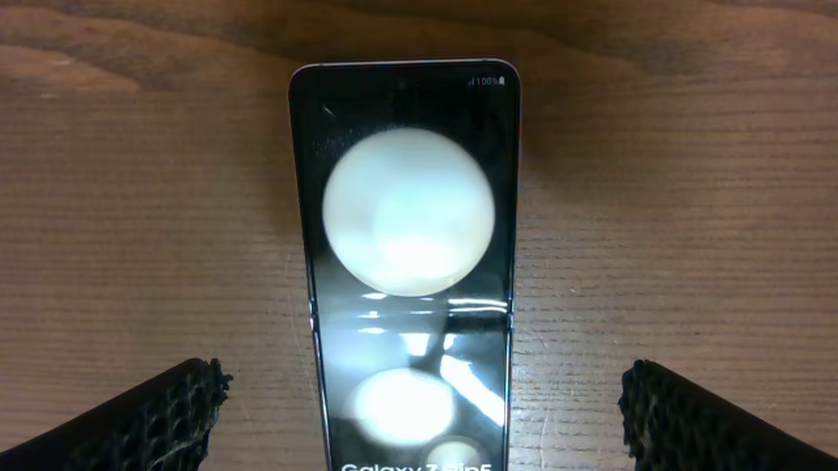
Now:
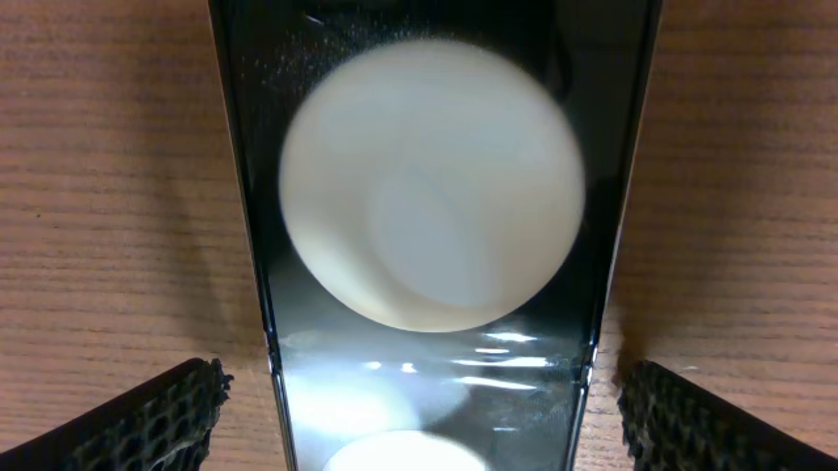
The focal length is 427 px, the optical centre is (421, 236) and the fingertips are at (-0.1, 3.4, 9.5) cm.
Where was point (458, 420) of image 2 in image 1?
[433, 357]
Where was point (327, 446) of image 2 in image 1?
[348, 383]
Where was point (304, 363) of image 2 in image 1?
[334, 319]
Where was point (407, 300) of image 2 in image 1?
[397, 276]
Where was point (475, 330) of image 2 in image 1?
[439, 293]
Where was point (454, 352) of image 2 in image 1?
[427, 308]
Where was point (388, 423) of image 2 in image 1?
[388, 363]
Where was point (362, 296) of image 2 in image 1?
[370, 274]
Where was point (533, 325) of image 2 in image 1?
[474, 288]
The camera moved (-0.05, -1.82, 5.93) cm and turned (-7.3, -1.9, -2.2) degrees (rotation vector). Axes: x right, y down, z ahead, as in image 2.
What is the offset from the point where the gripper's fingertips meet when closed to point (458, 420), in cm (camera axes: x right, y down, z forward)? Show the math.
Match in image 1: (433, 357)
Lens distortion: small
Corrected for the turn = (433, 357) rotated by (7.3, 1.9, 2.2) degrees = (443, 301)
Shift in y = 301 - 420 = -119 px
Pixels from centre = 301 - 236 = 65 px
Depth = (focal length * move down - pixels from centre * move ahead) / shift = (427 * (-1.82) - 65 * 5.93) / (-119) = (-777.14 - 385.45) / (-119) = -1162.59 / (-119) = 9.8 cm
Right of the camera = (x - centre x) * depth / focal length = (458 - 421) * 9.8 / 427 = 0.8 cm
Down from the camera = (y - centre y) * depth / focal length = (420 - 236) * 9.8 / 427 = 4.2 cm
From the fingertips = (right, down, depth) - fingertips = (0.8, 4.2, 9.8) - (-0.1, 3.4, 9.5) = (0.9, 0.8, 0.3) cm
If I closed now, would that point be between the fingertips? yes
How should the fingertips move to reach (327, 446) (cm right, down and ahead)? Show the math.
Match in image 1: (348, 383)
Lens distortion: small
Corrected for the turn = (348, 383) rotated by (7.3, 1.9, 2.2) degrees = (360, 321)
Shift in y = 321 - 446 = -125 px
Pixels from centre = 321 - 236 = 85 px
Depth = (focal length * move down - pixels from centre * move ahead) / shift = (427 * (-1.82) - 85 * 5.93) / (-125) = (-777.14 - 504.05) / (-125) = -1281.19 / (-125) = 10.2 cm
Right of the camera = (x - centre x) * depth / focal length = (327 - 421) * 10.2 / 427 = -2.2 cm
Down from the camera = (y - centre y) * depth / focal length = (446 - 236) * 10.2 / 427 = 5.0 cm
From the fingertips = (right, down, depth) - fingertips = (-2.2, 5.0, 10.2) - (-0.1, 3.4, 9.5) = (-2.1, 1.6, 0.7) cm
If I closed now, would that point be between the fingertips? no
